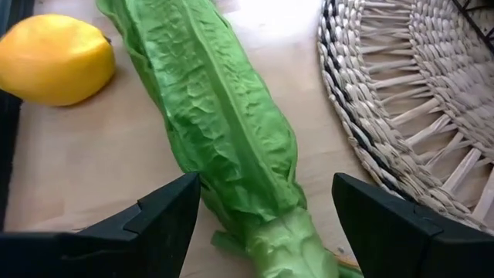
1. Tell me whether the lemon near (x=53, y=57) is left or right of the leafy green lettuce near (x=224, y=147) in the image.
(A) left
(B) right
(A)
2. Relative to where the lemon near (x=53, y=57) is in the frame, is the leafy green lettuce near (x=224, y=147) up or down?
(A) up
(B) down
(B)
